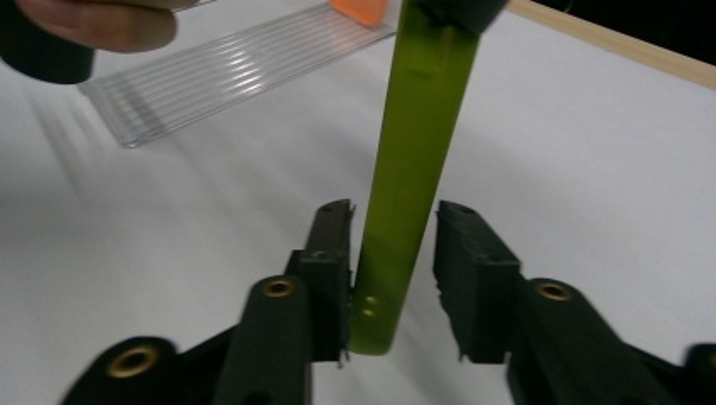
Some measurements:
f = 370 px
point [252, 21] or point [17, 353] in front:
Point [17, 353]
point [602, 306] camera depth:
17.1 centimetres
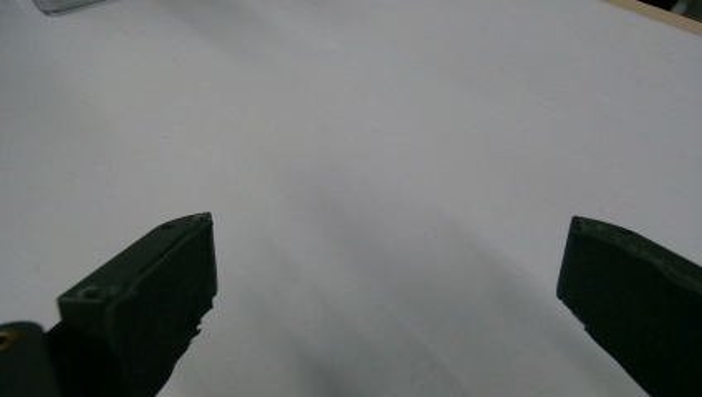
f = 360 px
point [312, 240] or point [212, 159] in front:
Point [312, 240]
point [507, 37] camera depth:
26.9 centimetres
